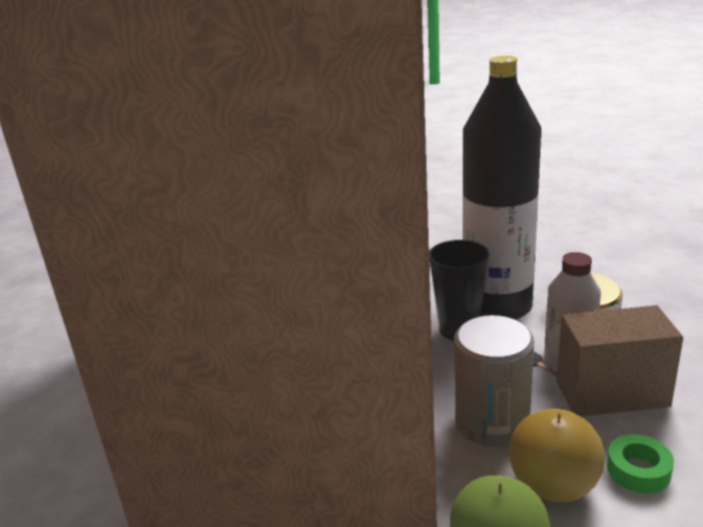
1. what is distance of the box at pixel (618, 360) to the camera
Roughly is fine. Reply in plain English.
The camera is 721 mm from the box at pixel (618, 360).
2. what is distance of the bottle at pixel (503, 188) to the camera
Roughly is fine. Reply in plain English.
The camera is 824 mm from the bottle at pixel (503, 188).
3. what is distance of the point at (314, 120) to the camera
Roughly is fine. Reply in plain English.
The camera is 435 mm from the point at (314, 120).
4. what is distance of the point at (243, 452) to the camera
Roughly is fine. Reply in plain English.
The camera is 568 mm from the point at (243, 452).
